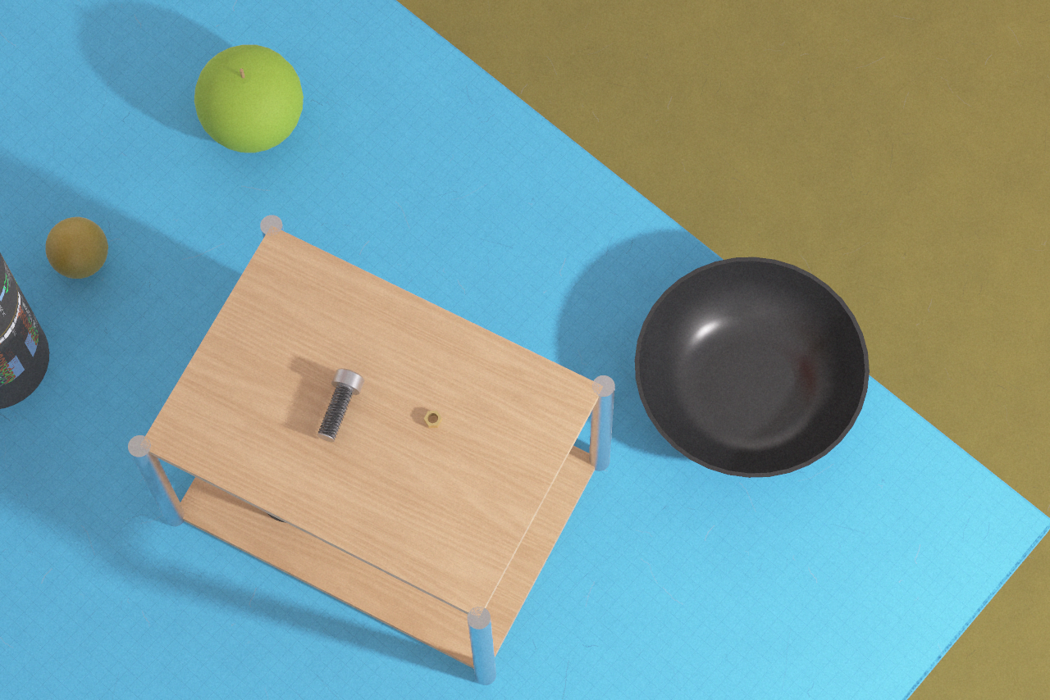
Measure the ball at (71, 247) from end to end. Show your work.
Actual size ≈ 4.2 cm
Endpoints: (45, 247), (107, 247)
Size in pixels = 107 - 45 = 62 px
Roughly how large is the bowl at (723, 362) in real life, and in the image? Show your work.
Actual size ≈ 15.6 cm
Endpoints: (636, 352), (868, 381)
Size in pixels = sqrt((868 - 636)^2 + (381 - 352)^2) = 234 px
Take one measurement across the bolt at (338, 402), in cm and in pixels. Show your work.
Actual size ≈ 4.6 cm
Endpoints: (324, 439), (352, 371)
Size in pixels = sqrt((352 - 324)^2 + (439 - 371)^2) = 74 px
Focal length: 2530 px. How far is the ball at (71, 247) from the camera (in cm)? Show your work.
Distance from the camera = focal length * actual size / size in pixels = 2530 * 4.2 / 62 = 171.4 cm
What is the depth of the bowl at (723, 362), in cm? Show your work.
Distance from the camera = focal length * actual size / size in pixels = 2530 * 15.6 / 234 = 168.7 cm
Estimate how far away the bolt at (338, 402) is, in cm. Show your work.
Distance from the camera = focal length * actual size / size in pixels = 2530 * 4.6 / 74 = 157.3 cm
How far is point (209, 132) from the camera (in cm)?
176.3
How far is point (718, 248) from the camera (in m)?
2.497
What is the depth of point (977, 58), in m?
2.564
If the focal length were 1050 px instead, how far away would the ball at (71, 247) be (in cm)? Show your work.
Distance from the camera = focal length * actual size / size in pixels = 1050 * 4.2 / 62 = 71.1 cm
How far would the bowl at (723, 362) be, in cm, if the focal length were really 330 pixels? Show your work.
Distance from the camera = focal length * actual size / size in pixels = 330 * 15.6 / 234 = 22.0 cm
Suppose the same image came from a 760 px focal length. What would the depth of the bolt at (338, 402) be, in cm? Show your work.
Distance from the camera = focal length * actual size / size in pixels = 760 * 4.6 / 74 = 47.2 cm
